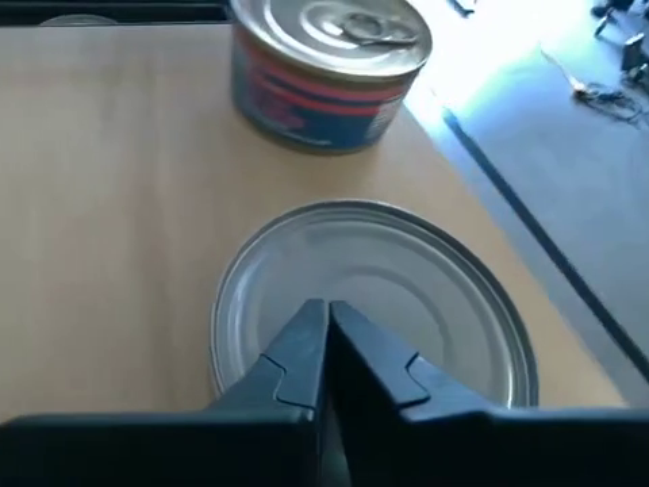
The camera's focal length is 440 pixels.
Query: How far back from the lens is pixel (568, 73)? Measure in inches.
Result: 91.1 in
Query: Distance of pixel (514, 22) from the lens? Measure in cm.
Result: 247.7 cm
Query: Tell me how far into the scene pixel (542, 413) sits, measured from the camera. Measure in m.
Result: 0.038 m
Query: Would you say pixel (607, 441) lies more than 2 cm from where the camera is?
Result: yes
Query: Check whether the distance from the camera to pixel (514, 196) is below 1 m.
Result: no
